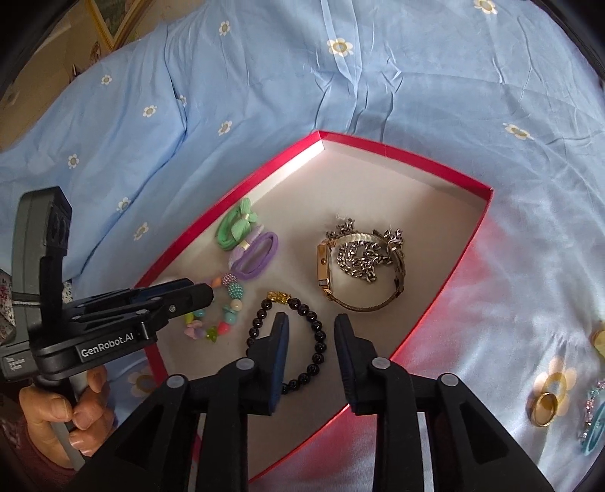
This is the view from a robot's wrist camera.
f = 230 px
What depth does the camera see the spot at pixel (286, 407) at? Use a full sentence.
Measured from the camera, the spot at pixel (286, 407) is 12.2 cm away.
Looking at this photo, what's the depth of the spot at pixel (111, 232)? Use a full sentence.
The spot at pixel (111, 232) has a depth from the camera of 44.2 cm.
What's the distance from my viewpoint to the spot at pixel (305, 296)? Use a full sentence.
The distance from the camera to the spot at pixel (305, 296) is 16.5 cm.
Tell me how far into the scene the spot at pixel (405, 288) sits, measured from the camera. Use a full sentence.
The spot at pixel (405, 288) appears at a camera distance of 14.5 cm.
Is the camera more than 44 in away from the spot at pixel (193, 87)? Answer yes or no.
no
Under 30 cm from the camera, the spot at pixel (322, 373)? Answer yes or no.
yes
